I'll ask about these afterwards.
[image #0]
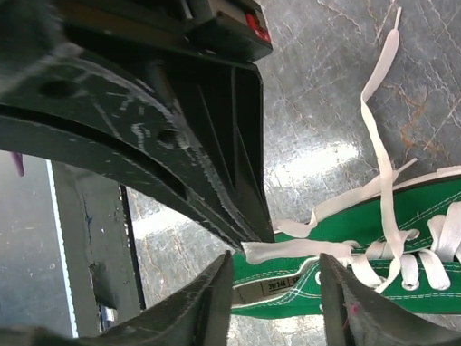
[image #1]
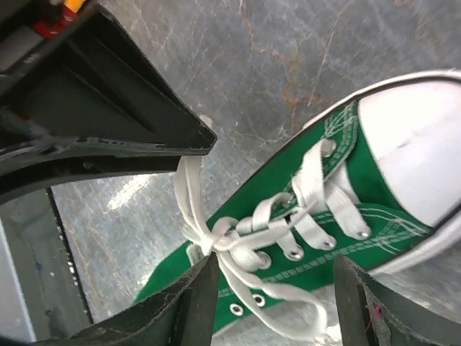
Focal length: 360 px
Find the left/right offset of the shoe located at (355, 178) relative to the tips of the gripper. right: 1.5 in
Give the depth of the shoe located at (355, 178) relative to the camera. 6.6 in
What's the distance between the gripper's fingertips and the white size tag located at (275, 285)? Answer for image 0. 3.9 in
